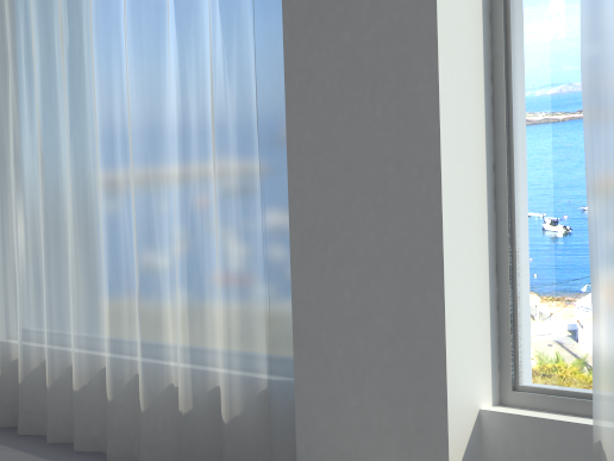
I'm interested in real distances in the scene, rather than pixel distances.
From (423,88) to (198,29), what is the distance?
1.43 meters

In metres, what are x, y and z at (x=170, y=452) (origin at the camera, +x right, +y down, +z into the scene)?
(-0.62, 1.01, 4.73)

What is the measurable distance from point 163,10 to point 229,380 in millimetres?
1681

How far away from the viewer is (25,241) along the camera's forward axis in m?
5.73

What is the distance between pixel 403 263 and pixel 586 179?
2.19 feet

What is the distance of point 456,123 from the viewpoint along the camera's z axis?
338 centimetres

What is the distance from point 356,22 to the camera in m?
3.60

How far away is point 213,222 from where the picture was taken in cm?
445

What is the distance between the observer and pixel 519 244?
3454 millimetres

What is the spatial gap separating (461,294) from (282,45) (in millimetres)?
1244

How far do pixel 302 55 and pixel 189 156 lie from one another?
2.94 ft

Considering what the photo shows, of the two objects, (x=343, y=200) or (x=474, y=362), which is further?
(x=343, y=200)

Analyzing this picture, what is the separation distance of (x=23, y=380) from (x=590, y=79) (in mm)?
3821

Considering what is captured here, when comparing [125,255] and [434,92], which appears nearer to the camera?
[434,92]

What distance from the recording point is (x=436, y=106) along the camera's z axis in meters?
3.34

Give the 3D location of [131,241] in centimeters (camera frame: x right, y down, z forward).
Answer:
(-83, 5, 496)

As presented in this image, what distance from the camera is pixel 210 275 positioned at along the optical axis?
4.47 meters

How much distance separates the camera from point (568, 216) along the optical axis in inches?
130

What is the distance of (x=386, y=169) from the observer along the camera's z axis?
138 inches

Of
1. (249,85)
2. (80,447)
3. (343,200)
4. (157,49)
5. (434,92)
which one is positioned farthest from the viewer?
(80,447)

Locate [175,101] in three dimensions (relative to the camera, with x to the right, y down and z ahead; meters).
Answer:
(-0.57, -0.55, 4.53)

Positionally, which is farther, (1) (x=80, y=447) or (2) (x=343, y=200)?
(1) (x=80, y=447)

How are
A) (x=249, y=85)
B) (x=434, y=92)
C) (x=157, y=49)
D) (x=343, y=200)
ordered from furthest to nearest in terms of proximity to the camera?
(x=157, y=49) > (x=249, y=85) > (x=343, y=200) > (x=434, y=92)
